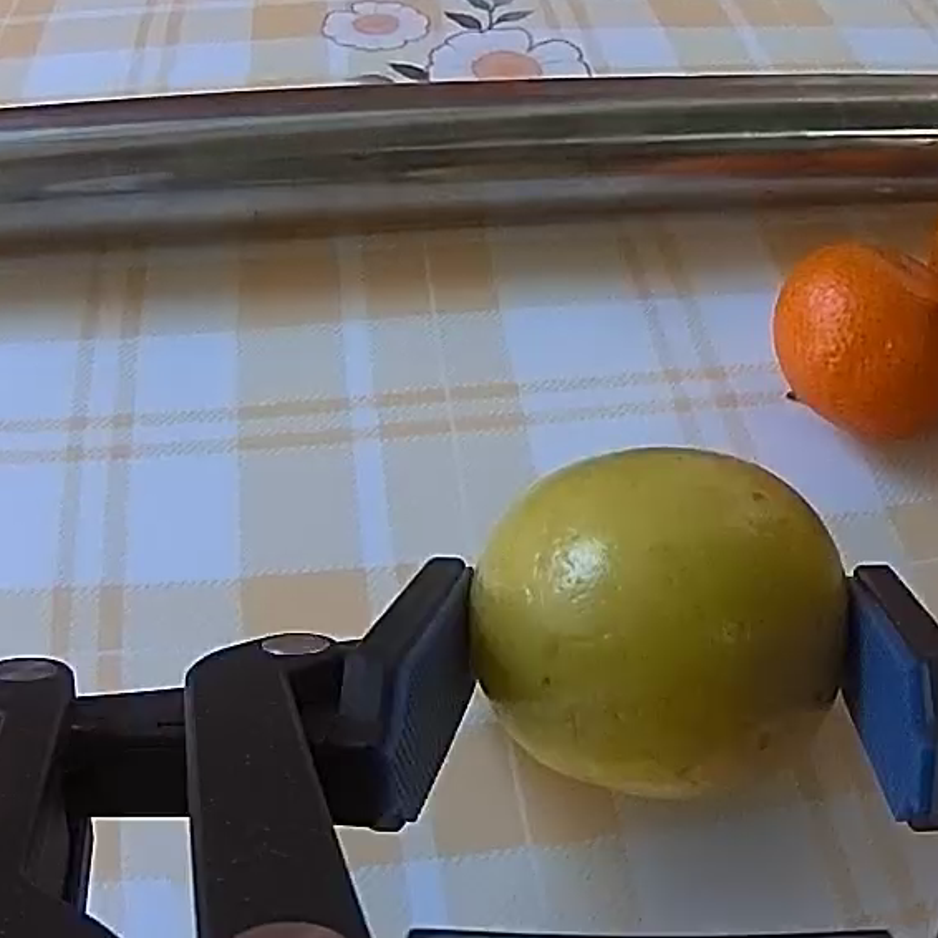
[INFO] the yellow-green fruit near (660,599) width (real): 4 centimeters.
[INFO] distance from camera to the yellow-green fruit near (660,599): 13 centimeters.
